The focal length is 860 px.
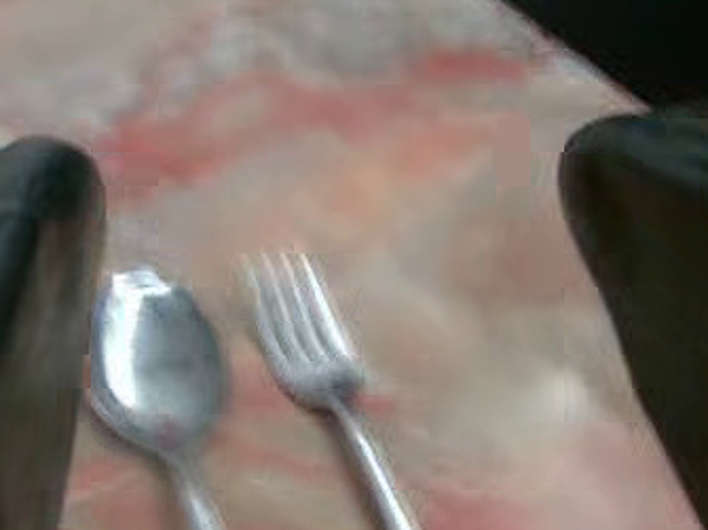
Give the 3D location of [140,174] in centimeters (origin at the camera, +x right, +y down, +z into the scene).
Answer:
(-9.1, -3.8, 34.5)

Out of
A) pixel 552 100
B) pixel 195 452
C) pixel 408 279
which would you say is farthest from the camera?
pixel 552 100

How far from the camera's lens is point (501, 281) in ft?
0.974

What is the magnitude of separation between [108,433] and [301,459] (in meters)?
0.056

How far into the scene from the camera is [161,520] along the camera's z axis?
21.7 cm

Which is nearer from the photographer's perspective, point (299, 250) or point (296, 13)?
point (299, 250)

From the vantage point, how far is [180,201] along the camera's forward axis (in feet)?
1.084

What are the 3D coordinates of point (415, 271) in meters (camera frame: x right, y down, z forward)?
(0.020, 0.002, 0.300)

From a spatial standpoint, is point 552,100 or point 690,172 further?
point 552,100

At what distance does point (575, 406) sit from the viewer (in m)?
0.255

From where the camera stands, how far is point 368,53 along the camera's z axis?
1.450ft

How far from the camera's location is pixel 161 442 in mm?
228

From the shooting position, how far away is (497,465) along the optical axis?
0.778 feet

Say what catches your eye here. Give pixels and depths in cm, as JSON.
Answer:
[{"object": "fork", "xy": [320, 374], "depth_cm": 25.5}, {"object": "spoon", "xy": [161, 374], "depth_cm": 23.6}]

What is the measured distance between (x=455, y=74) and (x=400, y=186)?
10.7 cm

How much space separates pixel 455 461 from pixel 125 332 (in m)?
0.099

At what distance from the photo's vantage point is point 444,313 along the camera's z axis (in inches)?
11.16

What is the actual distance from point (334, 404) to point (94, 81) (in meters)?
0.248
